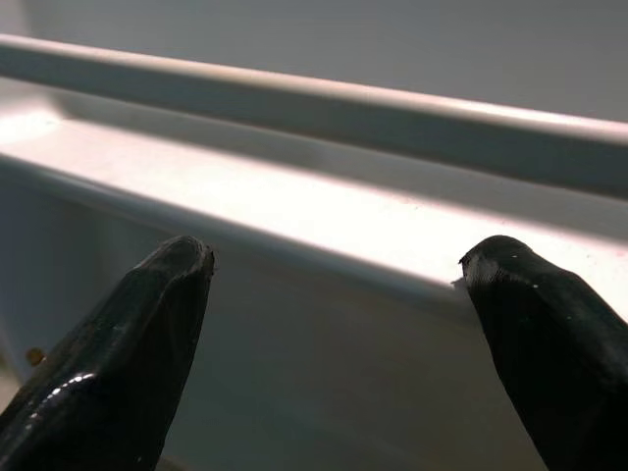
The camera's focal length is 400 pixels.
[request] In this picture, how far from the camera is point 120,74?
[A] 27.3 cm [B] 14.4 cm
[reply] [B]
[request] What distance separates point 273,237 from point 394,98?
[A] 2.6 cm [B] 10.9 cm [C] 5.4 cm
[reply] [C]
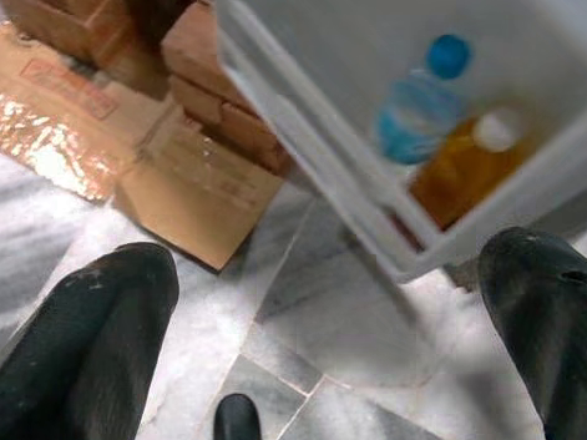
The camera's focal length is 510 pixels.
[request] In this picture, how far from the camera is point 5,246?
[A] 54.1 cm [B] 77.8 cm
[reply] [B]
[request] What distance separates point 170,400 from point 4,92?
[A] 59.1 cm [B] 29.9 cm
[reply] [A]
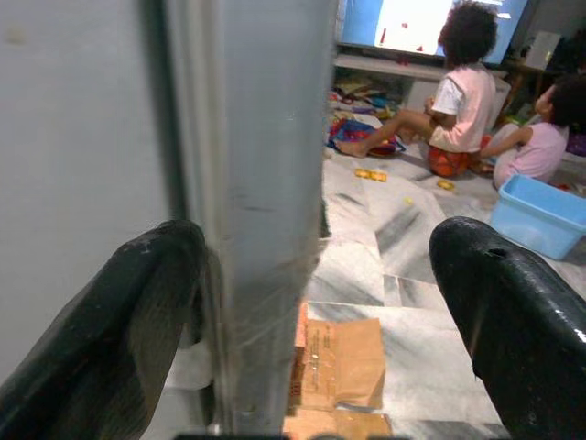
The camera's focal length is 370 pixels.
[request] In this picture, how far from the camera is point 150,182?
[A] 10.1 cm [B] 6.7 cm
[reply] [A]
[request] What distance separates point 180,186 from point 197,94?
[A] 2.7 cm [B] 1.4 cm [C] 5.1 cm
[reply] [A]
